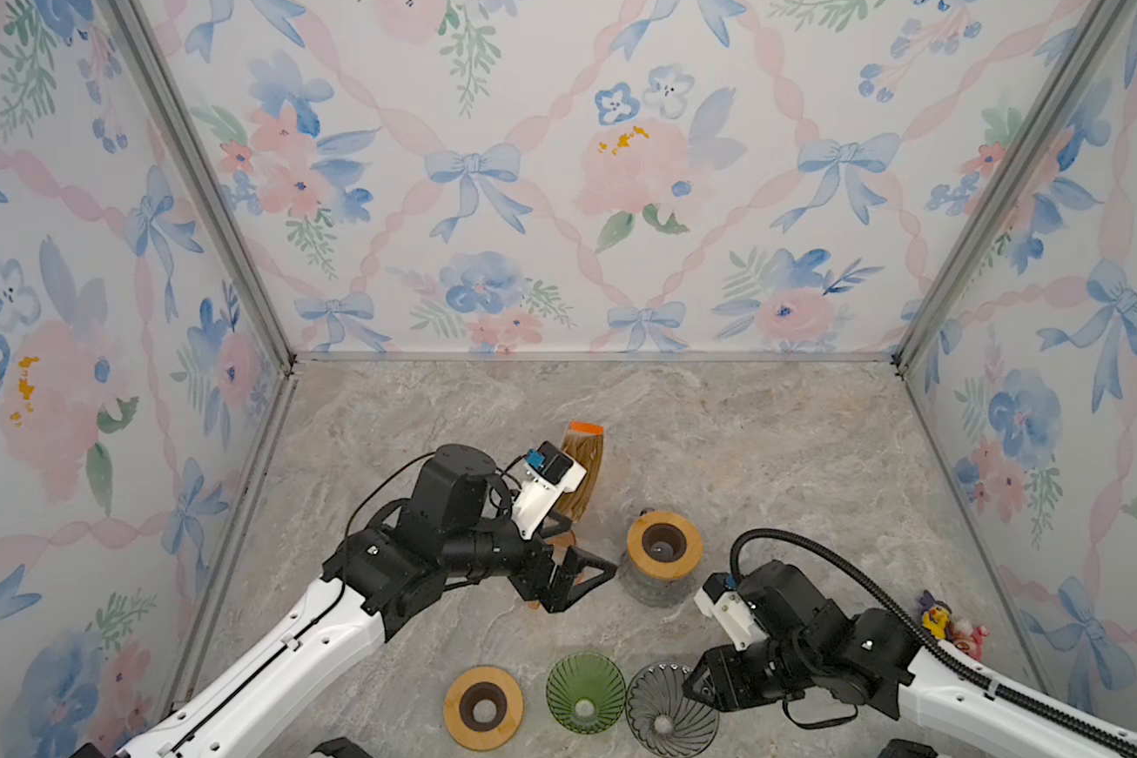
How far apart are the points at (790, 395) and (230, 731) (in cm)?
103.5
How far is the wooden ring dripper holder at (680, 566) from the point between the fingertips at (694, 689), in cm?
14.9
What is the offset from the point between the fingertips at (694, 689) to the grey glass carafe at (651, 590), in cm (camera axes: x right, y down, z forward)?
-3.6, -9.2, 11.0
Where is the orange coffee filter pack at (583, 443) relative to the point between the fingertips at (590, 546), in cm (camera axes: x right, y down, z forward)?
0.4, -10.6, 29.0
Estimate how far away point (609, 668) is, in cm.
80.0
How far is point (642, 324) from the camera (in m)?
1.240
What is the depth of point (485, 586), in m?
0.941
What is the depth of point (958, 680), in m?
0.530
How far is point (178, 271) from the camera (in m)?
0.939
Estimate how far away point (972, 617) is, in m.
0.926
